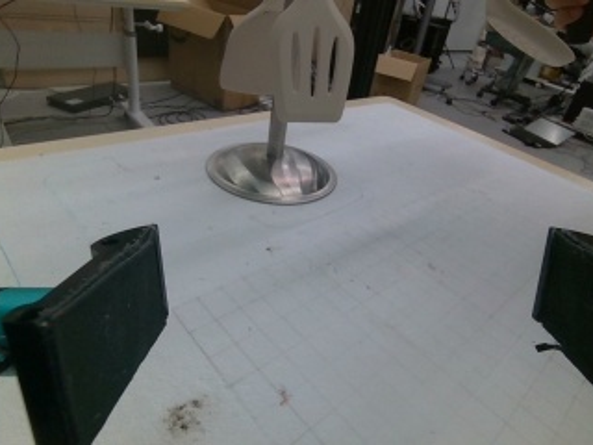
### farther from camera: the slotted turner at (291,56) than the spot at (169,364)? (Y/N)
Y

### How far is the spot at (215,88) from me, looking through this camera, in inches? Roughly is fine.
around 90 in

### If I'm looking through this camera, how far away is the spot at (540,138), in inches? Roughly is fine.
around 111 in

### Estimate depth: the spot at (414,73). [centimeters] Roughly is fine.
around 251 cm

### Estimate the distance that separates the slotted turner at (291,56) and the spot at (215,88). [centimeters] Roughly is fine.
around 210 cm

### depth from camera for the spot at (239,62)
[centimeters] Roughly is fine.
around 41 cm

